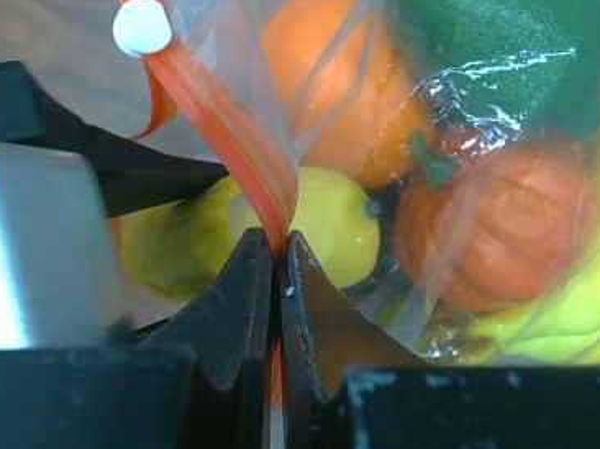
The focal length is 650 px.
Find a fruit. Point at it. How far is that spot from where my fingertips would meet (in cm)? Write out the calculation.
Where the fingertips would meet: pixel (275, 242), depth ~ 14.9 cm
Fruit: pixel (346, 89), depth ~ 23.1 cm
Forward = object depth - fingertip depth = 23.1 - 14.9 = 8.2 cm
Right of the fingertips ~ 2.5 cm
Down from the fingertips ~ -4.5 cm
Total distance = sqrt(forward**2 + right**2 + down**2) = sqrt(8.2**2 + 2.5**2 + (-4.5)**2) = 9.7 cm
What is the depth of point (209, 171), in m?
0.246
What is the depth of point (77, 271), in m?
0.103
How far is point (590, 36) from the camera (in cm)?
22.3
